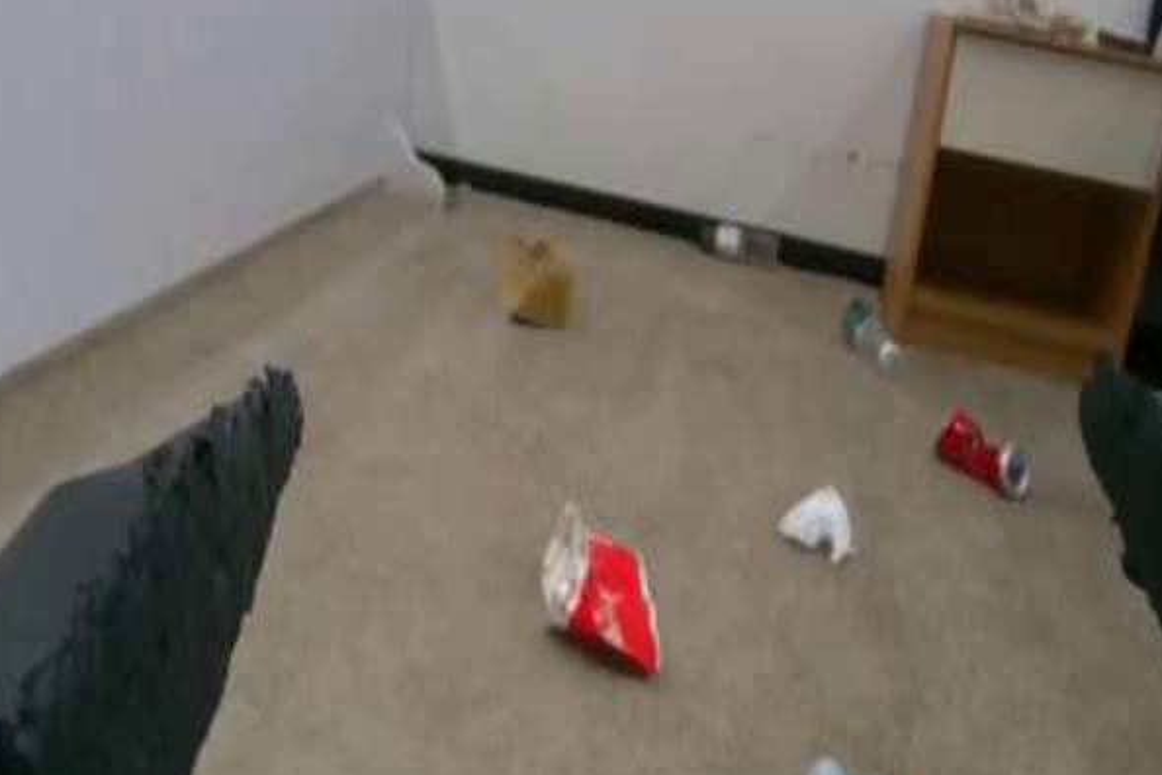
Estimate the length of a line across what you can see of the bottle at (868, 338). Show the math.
Physical size ≈ 13.5 cm
Opposite edges: (847, 308), (891, 370)
Apparent size = √((891 - 847)² + (370 - 308)²) = 76 px
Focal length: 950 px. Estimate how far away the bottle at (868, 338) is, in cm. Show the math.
Depth = focal length × physical size / apparent size = 950 × 13.5 / 76 = 168.8 cm
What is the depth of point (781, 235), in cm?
203.2
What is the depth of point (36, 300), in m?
1.078
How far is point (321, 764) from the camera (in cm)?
69.8
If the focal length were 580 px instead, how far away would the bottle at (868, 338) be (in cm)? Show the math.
Depth = focal length × physical size / apparent size = 580 × 13.5 / 76 = 103.0 cm
